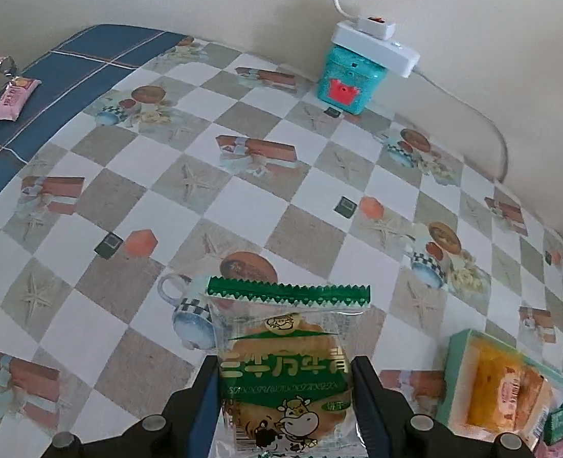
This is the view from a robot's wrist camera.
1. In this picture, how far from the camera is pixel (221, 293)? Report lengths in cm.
11.9 cm
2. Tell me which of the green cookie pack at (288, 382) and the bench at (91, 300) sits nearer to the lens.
the green cookie pack
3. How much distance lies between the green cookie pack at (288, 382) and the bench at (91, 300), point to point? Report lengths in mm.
215 mm
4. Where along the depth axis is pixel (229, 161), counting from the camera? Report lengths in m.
0.340 m
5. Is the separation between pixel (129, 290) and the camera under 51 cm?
yes
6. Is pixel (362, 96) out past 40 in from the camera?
no
